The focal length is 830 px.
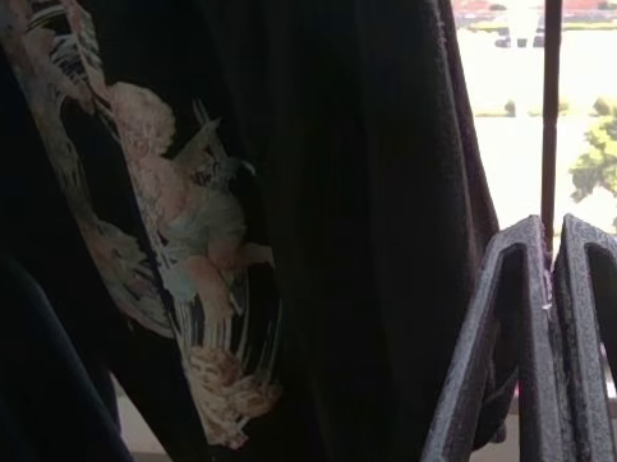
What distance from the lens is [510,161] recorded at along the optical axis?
3.402ft

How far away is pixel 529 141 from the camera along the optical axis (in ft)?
3.31

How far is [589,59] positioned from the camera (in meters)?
0.92

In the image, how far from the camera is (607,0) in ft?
2.85

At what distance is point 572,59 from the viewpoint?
36.34 inches

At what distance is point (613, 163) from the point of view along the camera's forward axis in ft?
3.28
